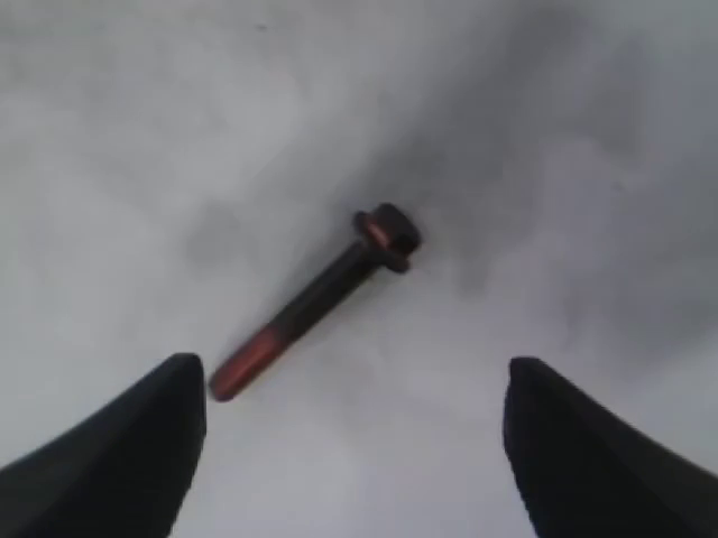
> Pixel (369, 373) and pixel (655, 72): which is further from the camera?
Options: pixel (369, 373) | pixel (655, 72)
pixel (369, 373)
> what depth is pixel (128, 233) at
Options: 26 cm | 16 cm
16 cm
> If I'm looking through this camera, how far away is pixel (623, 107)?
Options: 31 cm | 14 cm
14 cm
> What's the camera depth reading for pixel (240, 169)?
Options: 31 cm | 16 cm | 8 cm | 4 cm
16 cm
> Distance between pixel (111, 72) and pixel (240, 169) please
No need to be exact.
4 cm
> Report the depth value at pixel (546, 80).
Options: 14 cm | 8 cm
14 cm
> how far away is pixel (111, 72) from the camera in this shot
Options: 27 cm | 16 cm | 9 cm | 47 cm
16 cm
